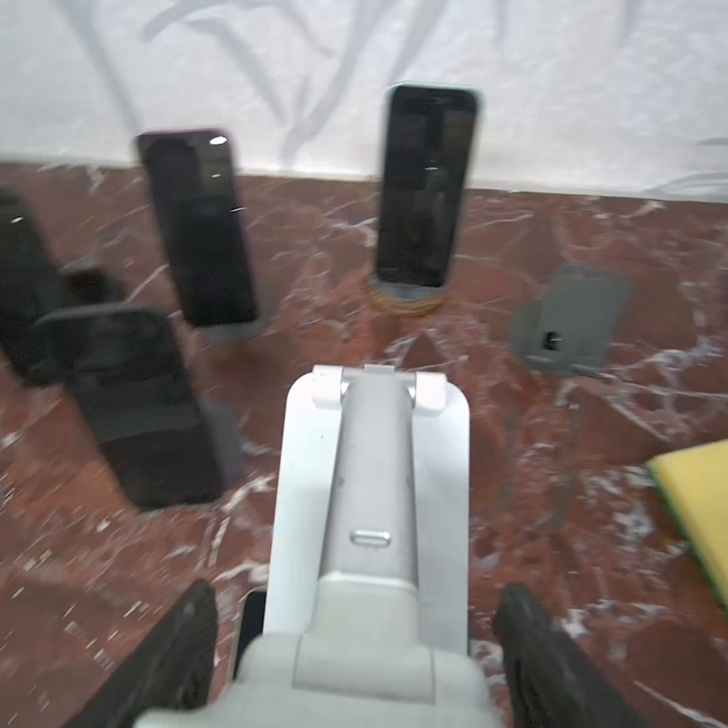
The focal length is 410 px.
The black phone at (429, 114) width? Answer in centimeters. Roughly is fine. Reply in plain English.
For the black phone at (429, 114), the width is 6 centimeters.
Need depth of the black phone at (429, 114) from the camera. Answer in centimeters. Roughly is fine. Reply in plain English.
Seen from the camera, the black phone at (429, 114) lies at a depth of 30 centimeters.
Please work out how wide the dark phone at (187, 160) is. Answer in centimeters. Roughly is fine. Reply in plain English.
To grasp the dark phone at (187, 160), the gripper must open about 6 centimeters.
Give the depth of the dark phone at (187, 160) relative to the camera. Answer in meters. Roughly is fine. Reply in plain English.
The depth of the dark phone at (187, 160) is 0.30 meters.
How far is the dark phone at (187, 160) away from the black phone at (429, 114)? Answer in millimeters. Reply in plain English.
As the crow flies, the dark phone at (187, 160) to the black phone at (429, 114) is 181 millimeters.
